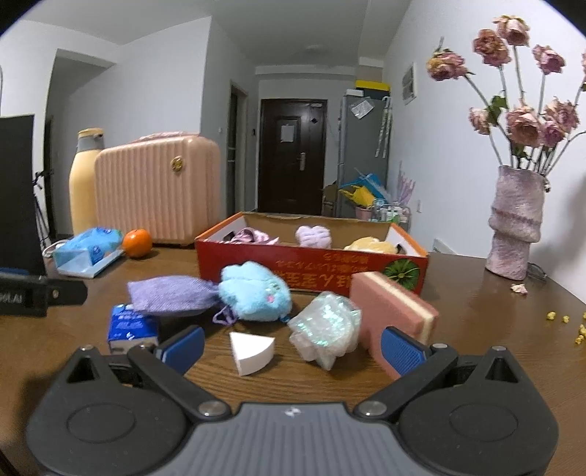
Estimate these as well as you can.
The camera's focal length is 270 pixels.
Suppose the pink sponge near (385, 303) gets packed so it sits right over the blue plush toy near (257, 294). In the photo, does the pink sponge move right or left?
1: left
2: right
-> 1
If this camera image were flipped horizontally twice, which side of the blue plush toy would the pink sponge be on: right or left?
1: right
2: left
-> 1
